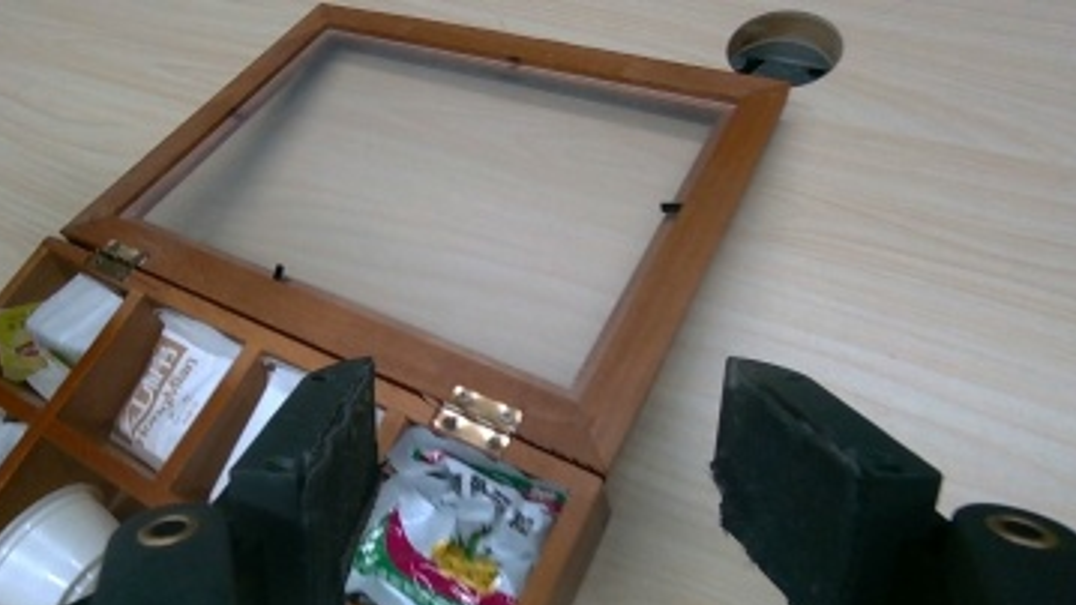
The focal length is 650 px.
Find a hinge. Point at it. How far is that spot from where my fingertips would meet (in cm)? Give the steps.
Where the fingertips would meet: pixel (541, 396), depth ≈ 11.2 cm
Hinge: pixel (481, 420), depth ≈ 19.9 cm
Ahead = object depth - fingertip depth = 19.9 - 11.2 = 8.7 cm
Right of the fingertips ≈ -1.2 cm
Down from the fingertips ≈ 1.2 cm
Straight-line distance = √(ahead² + right² + down²) = √(8.7² + (-1.2)² + 1.2²) = 8.9 cm
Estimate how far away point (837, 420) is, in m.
0.076
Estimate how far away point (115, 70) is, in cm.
40.6
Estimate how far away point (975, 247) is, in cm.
24.1
